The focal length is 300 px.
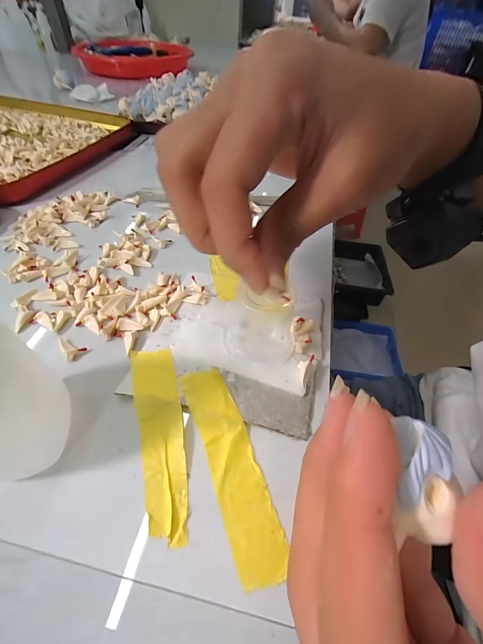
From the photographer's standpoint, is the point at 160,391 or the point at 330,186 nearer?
the point at 330,186

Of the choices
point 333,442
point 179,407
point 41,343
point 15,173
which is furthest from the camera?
point 15,173

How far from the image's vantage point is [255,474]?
0.122 meters

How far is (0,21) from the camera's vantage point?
62.4 centimetres

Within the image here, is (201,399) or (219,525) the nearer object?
(219,525)

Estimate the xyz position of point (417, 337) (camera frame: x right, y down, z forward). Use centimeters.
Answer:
(36.3, 3.2, 61.5)

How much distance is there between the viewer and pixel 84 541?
0.105m

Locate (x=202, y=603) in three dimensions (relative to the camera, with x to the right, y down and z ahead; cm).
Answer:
(-1.2, 9.1, 9.6)

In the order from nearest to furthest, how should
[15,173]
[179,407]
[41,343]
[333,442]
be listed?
[333,442]
[179,407]
[41,343]
[15,173]

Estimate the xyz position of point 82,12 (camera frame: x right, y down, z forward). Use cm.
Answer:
(-33.2, -64.4, 62.1)

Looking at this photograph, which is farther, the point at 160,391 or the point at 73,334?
the point at 73,334

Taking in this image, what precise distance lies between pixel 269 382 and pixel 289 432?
0.081ft

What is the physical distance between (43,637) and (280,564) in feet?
0.247

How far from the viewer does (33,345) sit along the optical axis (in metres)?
0.160

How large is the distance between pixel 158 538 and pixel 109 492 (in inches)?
1.01

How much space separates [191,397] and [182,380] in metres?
0.010

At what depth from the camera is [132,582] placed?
0.099m

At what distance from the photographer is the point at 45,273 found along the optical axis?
0.623 ft

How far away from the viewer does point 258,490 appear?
0.118m

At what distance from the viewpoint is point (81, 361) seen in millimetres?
153

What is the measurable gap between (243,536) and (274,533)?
0.011m

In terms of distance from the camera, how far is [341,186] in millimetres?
107

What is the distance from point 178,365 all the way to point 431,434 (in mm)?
110
